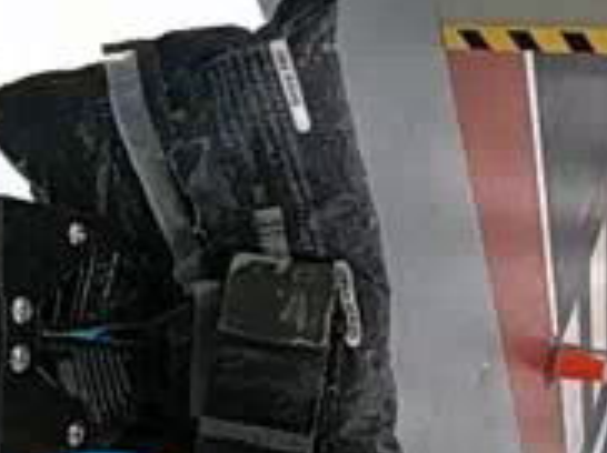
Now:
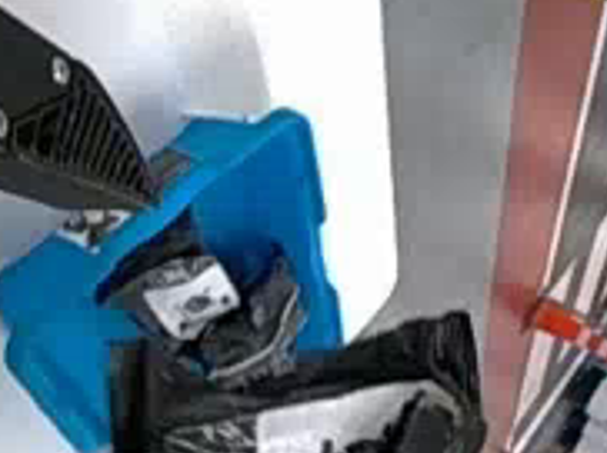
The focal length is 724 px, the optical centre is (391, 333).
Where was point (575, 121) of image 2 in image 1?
[533, 172]
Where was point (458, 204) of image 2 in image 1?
[445, 277]
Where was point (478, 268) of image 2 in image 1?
[483, 335]
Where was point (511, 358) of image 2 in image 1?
[544, 411]
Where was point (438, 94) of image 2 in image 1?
[394, 180]
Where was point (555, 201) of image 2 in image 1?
[538, 251]
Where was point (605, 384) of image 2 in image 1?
out of view
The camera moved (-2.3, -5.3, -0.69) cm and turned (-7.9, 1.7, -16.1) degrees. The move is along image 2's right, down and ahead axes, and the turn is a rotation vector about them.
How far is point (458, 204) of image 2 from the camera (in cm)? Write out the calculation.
Match in image 1: (445, 277)
Lens distortion: small
Corrected for the turn = (445, 277) rotated by (7.9, -1.7, 16.1) degrees = (452, 191)
Shift in y = 191 - 204 = -13 px
Pixels from centre = 191 - 333 = -142 px
Depth = (focal length * move down - pixels from centre * move ahead) / shift = (724 * (-5.3) - (-142) * (-0.69)) / (-13) = (-3837.2 - 97.98) / (-13) = -3935.18 / (-13) = 302.7 cm
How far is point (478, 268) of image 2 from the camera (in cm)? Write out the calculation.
Match in image 1: (483, 335)
Lens distortion: small
Corrected for the turn = (483, 335) rotated by (7.9, -1.7, 16.1) degrees = (472, 259)
Shift in y = 259 - 268 = -9 px, too small to triangulate
Estimated depth ~ 374.1 cm
